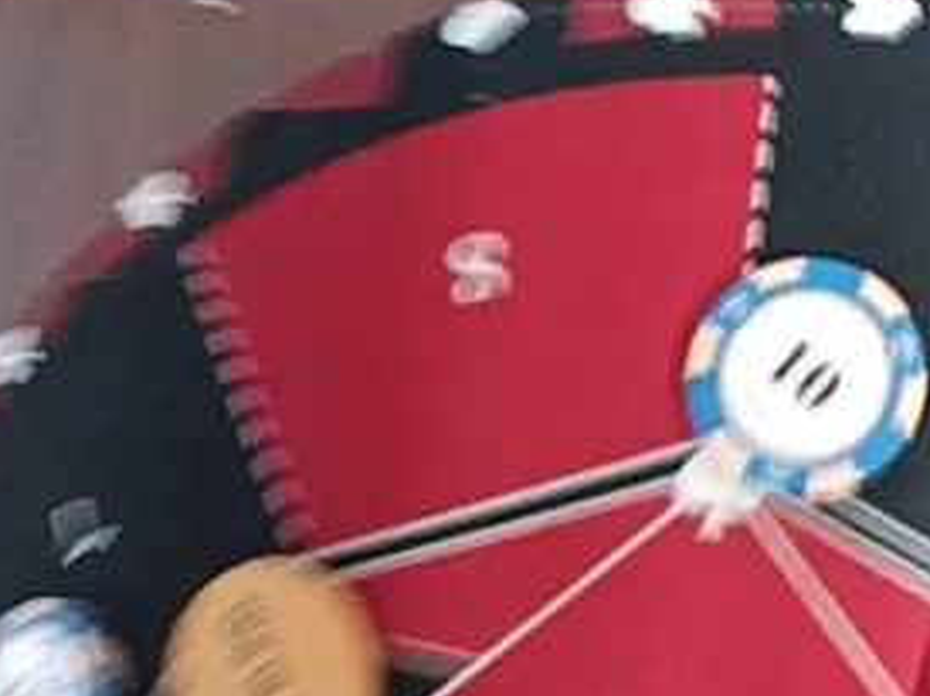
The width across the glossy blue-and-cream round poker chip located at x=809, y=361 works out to 4.0 centimetres.
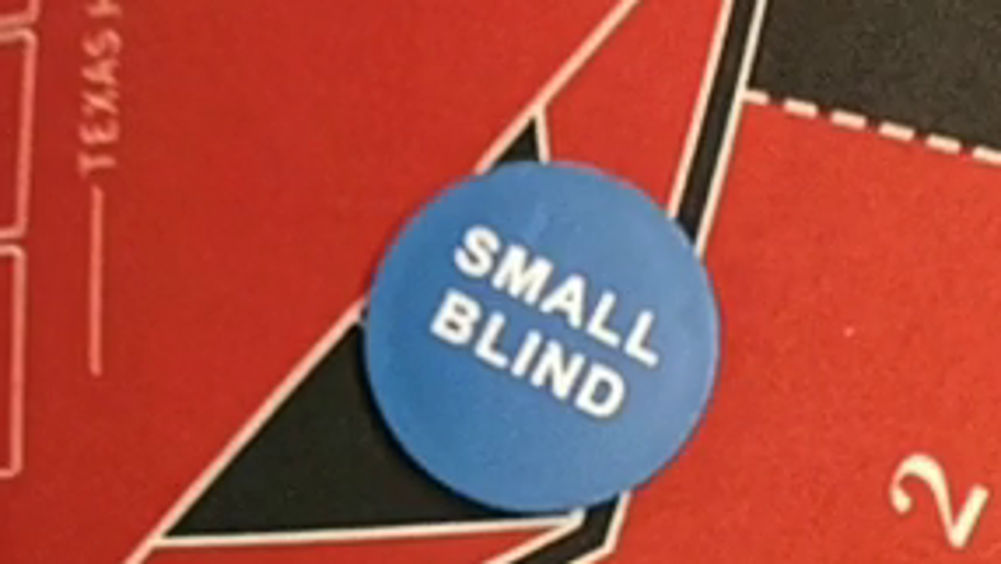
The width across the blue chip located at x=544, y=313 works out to 4.8 centimetres.
